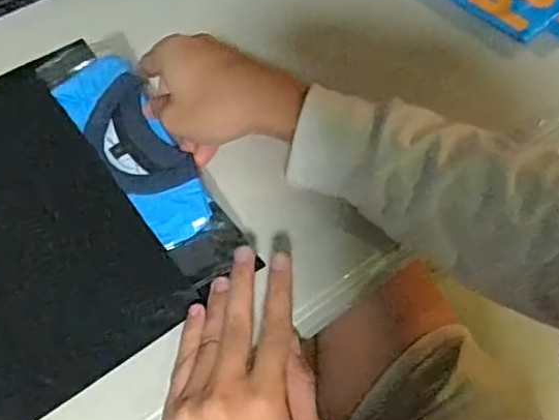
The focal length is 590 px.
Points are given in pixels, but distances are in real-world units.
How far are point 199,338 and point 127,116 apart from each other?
0.644ft

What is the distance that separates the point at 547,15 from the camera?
523 millimetres

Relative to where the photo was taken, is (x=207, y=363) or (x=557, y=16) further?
(x=557, y=16)

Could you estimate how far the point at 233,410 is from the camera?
343 mm

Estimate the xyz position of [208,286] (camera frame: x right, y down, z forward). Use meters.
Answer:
(-0.049, 0.052, 0.417)

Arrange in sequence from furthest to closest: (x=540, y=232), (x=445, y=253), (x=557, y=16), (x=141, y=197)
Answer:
1. (x=557, y=16)
2. (x=141, y=197)
3. (x=445, y=253)
4. (x=540, y=232)

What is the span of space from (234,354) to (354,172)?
136mm

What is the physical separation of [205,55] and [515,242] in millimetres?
233

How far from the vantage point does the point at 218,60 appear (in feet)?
1.29

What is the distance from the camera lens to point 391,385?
0.57 meters

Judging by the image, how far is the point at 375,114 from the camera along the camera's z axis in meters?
0.37

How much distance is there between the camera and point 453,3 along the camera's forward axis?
0.55 m

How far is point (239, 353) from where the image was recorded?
0.37m

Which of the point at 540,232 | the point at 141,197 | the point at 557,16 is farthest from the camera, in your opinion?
the point at 557,16

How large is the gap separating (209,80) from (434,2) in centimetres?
27.3

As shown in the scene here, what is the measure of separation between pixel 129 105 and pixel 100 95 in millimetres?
27

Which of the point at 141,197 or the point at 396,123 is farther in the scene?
the point at 141,197

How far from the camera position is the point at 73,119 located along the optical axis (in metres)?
0.49

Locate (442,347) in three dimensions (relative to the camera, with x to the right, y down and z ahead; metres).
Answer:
(0.158, 0.132, 0.572)

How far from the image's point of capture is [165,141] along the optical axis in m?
0.47

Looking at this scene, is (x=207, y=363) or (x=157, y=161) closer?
(x=207, y=363)

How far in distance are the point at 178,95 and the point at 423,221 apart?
18.3 centimetres

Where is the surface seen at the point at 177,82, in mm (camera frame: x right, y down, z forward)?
(-69, -87, 403)
